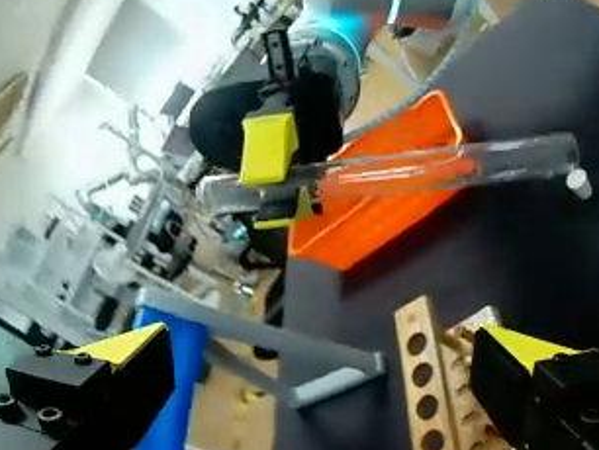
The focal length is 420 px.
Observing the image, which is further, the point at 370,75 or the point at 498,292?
the point at 370,75

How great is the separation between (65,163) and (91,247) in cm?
132.4

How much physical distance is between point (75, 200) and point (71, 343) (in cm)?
181.9

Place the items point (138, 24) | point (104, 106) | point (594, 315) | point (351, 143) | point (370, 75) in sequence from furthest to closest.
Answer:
point (104, 106) → point (138, 24) → point (370, 75) → point (351, 143) → point (594, 315)

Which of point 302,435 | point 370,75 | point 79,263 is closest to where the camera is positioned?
point 302,435

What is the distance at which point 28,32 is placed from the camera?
9.297 ft

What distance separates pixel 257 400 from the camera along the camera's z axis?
2.05 meters

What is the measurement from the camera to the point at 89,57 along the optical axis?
5.13 m

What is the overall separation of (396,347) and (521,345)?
15.95 inches

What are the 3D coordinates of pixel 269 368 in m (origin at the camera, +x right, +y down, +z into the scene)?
(-0.163, 0.762, 2.105)

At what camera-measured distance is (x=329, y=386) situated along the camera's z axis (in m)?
0.50

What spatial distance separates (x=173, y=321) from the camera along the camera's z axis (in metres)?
0.39

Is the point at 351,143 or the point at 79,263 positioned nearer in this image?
the point at 351,143

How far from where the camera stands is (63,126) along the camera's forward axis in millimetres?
5187

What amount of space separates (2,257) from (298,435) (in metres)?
4.79

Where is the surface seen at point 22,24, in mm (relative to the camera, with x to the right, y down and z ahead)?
(-2375, -1597, 2626)

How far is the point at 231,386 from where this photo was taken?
7.600 ft

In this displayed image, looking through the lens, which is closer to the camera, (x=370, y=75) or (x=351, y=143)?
(x=351, y=143)

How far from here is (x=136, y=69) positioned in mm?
5471

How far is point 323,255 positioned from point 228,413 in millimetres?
1971

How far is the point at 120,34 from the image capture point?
16.658ft

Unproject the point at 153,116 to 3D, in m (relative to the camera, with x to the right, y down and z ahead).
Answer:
(-1.267, -0.910, 3.345)

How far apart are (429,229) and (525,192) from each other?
0.14 metres
